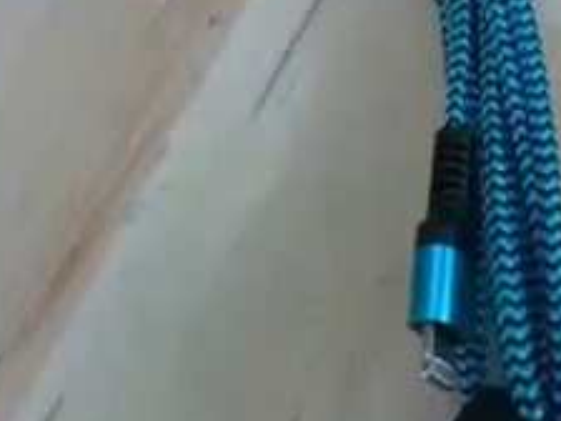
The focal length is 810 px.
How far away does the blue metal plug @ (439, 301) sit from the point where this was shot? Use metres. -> 0.103 m
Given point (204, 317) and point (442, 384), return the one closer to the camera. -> Point (442, 384)
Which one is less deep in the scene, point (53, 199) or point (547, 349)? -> Point (547, 349)
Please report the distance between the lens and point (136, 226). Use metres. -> 0.137 m
